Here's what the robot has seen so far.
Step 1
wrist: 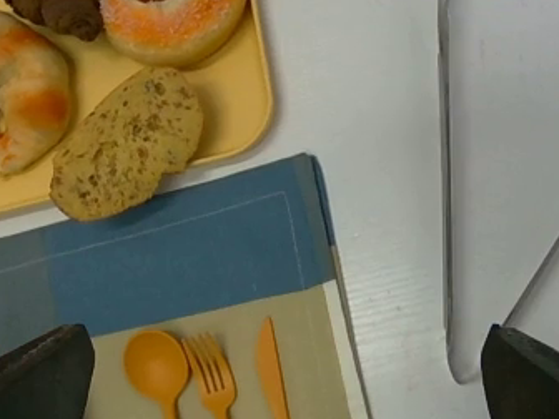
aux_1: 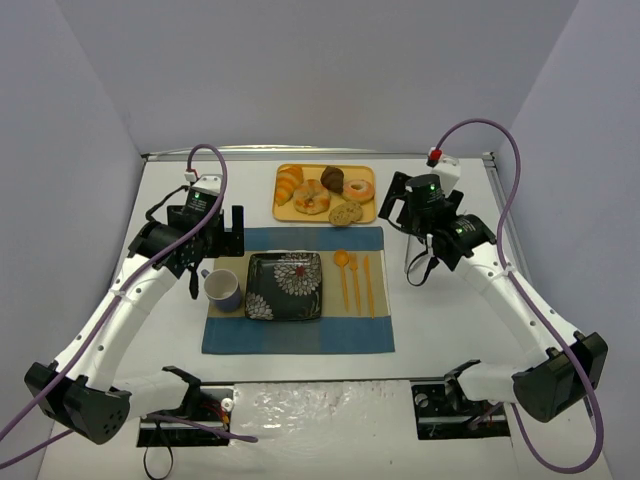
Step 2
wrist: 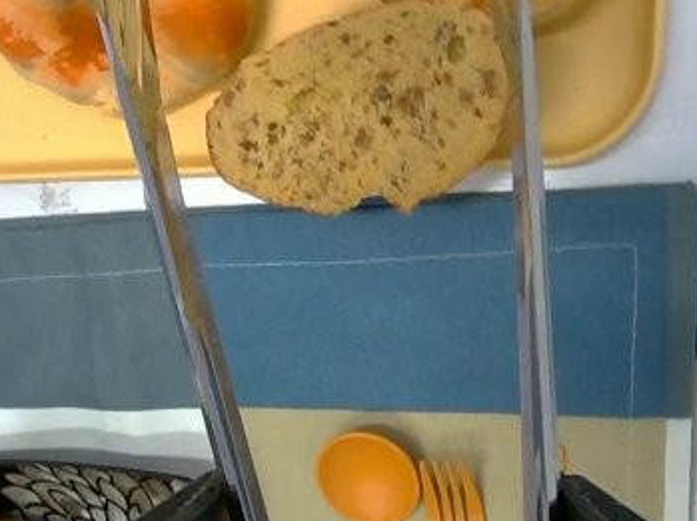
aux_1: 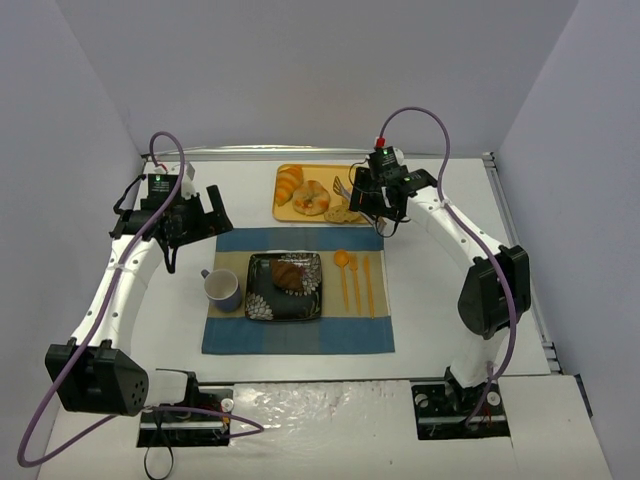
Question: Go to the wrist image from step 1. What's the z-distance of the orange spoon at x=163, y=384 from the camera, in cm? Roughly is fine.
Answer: ~40 cm

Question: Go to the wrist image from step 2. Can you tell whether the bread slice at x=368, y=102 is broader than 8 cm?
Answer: no

